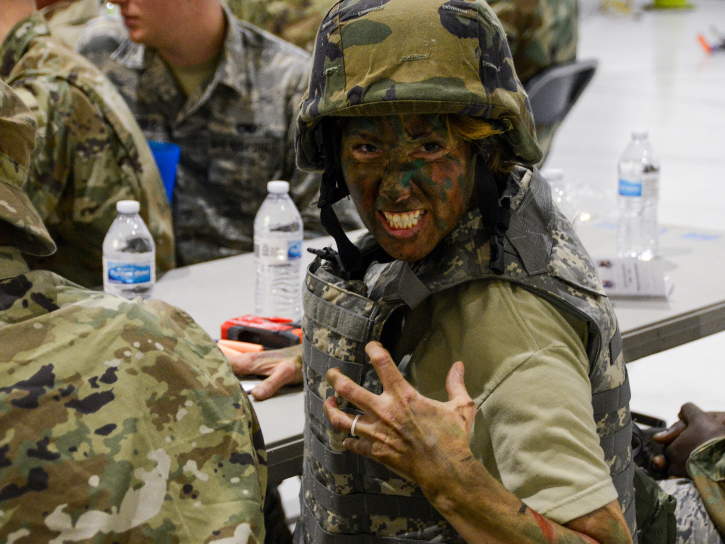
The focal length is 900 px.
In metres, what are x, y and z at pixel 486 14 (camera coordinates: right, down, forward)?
(0.19, -0.39, 1.37)

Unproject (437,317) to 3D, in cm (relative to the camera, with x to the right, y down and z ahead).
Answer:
(12, 7, 139)

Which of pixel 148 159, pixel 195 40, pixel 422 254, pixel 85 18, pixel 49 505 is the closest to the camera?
pixel 49 505

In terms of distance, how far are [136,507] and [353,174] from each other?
60cm

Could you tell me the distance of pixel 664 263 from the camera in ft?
9.15

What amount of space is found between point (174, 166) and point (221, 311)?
2.70 feet

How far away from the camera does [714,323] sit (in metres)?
2.46

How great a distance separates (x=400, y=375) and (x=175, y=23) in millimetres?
2438

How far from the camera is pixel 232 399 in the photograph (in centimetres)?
133

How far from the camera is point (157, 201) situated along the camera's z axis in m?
2.76

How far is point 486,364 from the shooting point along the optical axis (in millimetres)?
1273

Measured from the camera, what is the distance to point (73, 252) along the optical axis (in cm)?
279

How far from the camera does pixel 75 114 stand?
2.64 metres

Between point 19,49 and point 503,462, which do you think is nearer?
point 503,462

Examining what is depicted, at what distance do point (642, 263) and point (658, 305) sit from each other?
13 cm

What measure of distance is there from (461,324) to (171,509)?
1.61 feet

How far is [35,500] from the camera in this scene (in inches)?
43.9

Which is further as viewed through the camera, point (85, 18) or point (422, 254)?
point (85, 18)

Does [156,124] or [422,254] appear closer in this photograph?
[422,254]

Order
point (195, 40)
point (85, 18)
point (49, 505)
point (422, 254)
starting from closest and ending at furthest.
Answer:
1. point (49, 505)
2. point (422, 254)
3. point (195, 40)
4. point (85, 18)

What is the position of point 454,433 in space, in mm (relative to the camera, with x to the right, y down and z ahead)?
(123, 215, 1196)

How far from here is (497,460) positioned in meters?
1.23

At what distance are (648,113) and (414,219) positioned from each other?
9.18 meters
